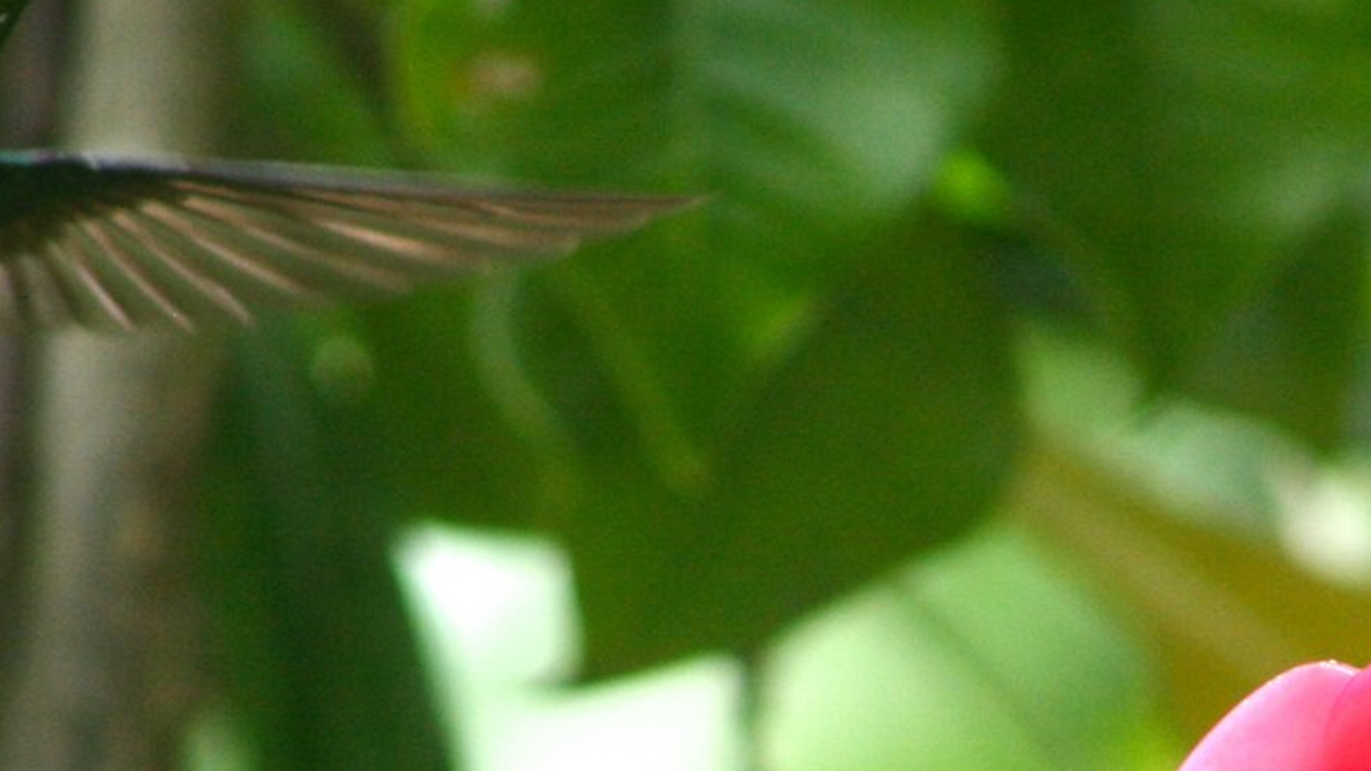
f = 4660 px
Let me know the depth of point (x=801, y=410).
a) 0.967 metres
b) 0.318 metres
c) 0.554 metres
c
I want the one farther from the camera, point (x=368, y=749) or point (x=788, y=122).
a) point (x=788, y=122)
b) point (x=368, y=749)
b
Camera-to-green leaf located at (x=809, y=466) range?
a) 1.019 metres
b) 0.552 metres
b
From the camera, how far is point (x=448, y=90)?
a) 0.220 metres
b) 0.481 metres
b
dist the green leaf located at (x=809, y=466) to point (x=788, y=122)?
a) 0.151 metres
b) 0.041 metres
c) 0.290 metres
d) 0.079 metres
d
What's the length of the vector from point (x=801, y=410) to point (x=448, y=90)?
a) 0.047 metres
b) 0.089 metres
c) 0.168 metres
b
